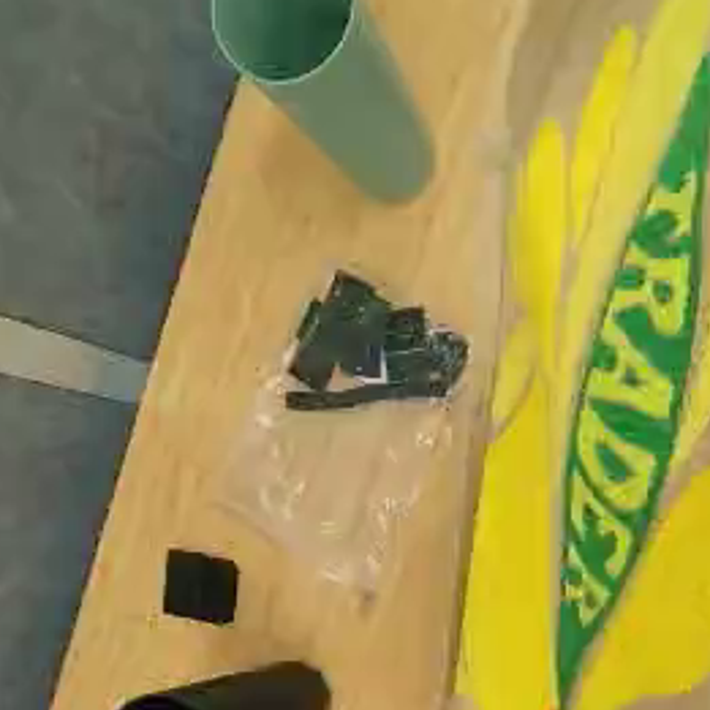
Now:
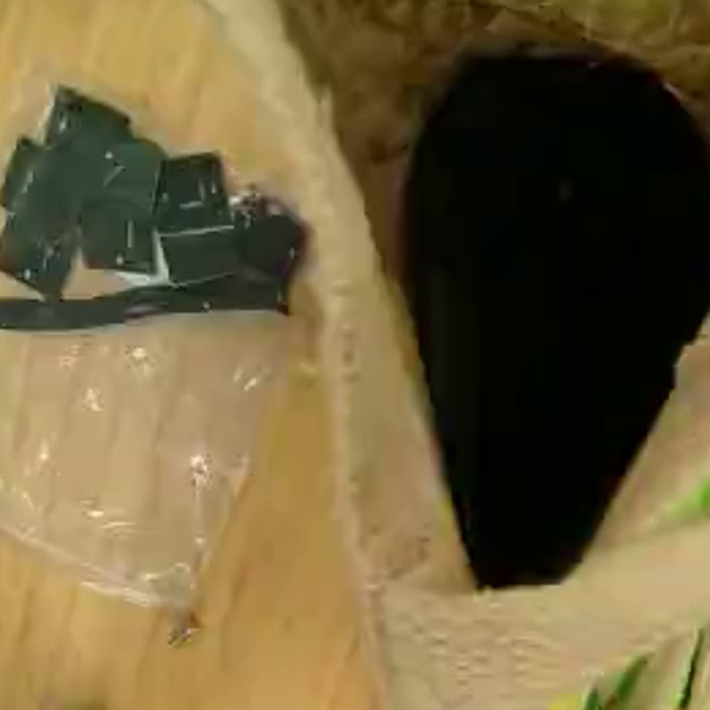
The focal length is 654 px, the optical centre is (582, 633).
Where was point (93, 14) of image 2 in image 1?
[360, 230]
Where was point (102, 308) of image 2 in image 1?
[346, 397]
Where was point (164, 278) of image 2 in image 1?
[384, 379]
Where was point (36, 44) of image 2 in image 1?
[326, 246]
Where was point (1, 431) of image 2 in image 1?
[278, 471]
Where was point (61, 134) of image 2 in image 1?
[336, 297]
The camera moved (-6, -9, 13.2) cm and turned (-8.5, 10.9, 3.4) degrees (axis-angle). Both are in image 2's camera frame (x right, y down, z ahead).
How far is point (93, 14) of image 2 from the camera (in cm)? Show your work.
In image 1: (360, 230)
Lens distortion: too large to triangulate
Estimated depth ≈ 30.4 cm
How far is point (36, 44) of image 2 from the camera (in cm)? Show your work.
In image 1: (326, 246)
Lens distortion: too large to triangulate
Estimated depth ≈ 30.5 cm
